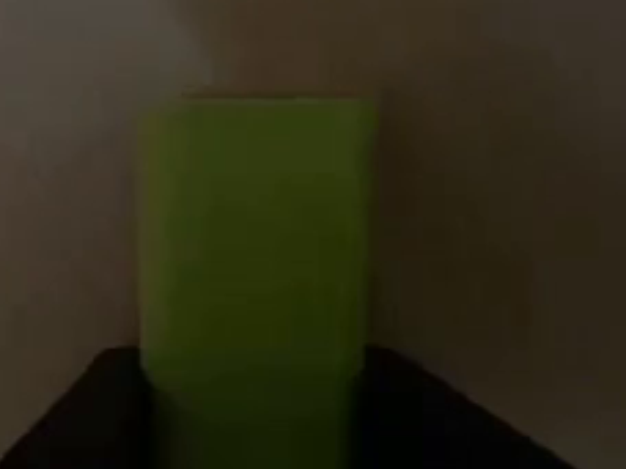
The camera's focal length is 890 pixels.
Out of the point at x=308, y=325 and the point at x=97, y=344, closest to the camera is the point at x=308, y=325.
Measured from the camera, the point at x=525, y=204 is 10.9 cm away.
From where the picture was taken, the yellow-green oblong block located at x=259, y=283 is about 8.9 cm away.
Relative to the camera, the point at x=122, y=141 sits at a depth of 10.5 cm.
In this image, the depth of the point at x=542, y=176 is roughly 10.8 cm.
